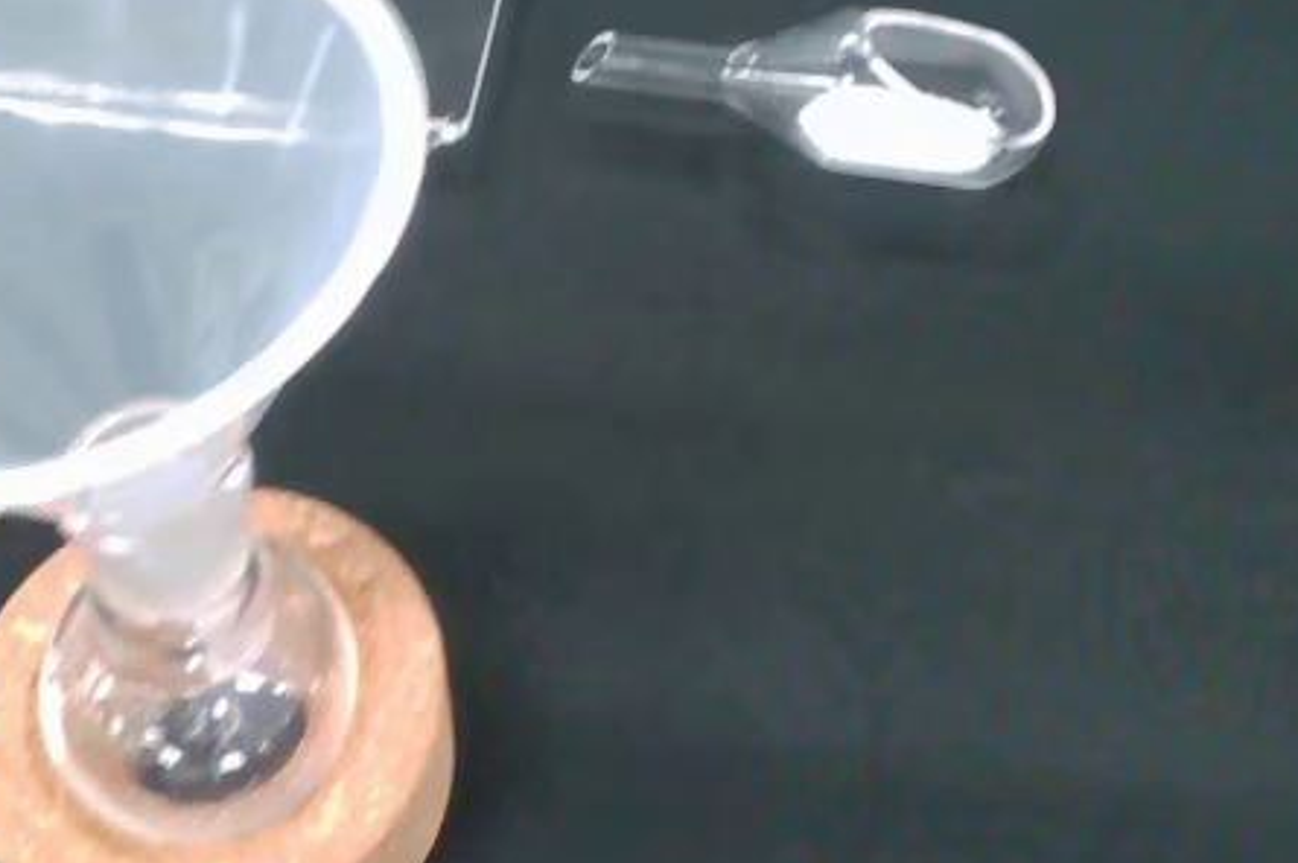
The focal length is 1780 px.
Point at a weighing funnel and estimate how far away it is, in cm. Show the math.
Location: (891, 103)
Edge pixels: (585, 50), (1053, 117)
Span in the image = √((1053 - 585)² + (117 - 50)²) = 473 px
Real span ≈ 10.8 cm
Depth = focal length × real span / span in the image = 1780 × 10.8 / 473 = 40.6 cm
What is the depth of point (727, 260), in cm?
38.8
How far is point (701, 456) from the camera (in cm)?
35.8
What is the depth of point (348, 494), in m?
0.352
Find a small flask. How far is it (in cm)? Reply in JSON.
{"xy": [179, 692], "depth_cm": 27.4}
